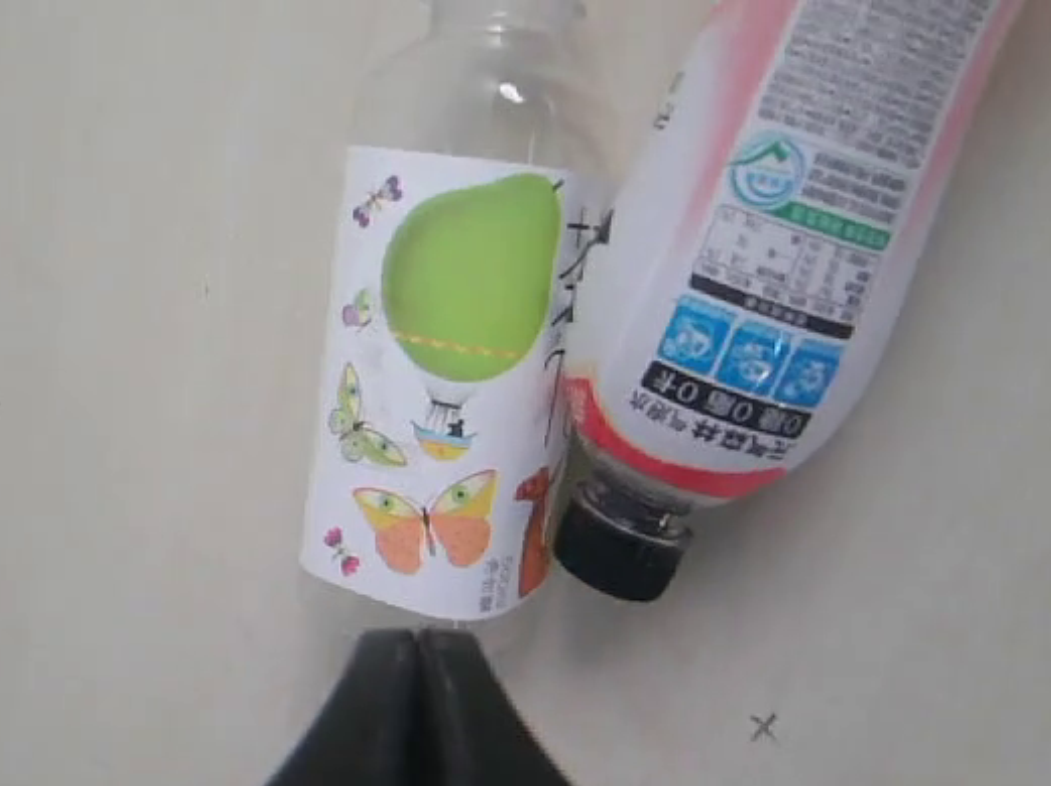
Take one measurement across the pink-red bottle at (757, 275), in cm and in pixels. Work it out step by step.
Physical size ≈ 6.1 cm
Edges: (612, 219), (891, 328)
Size in the image = √((891 - 612)² + (328 - 219)²) = 300 px
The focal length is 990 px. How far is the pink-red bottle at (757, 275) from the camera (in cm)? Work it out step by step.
Depth = focal length · physical size / size in the image = 990 · 6.1 / 300 = 20.1 cm
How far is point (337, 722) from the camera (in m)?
0.092
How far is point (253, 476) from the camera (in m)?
0.340
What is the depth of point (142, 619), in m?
0.377
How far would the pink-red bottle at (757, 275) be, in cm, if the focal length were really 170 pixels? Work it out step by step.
Depth = focal length · physical size / size in the image = 170 · 6.1 / 300 = 3.5 cm
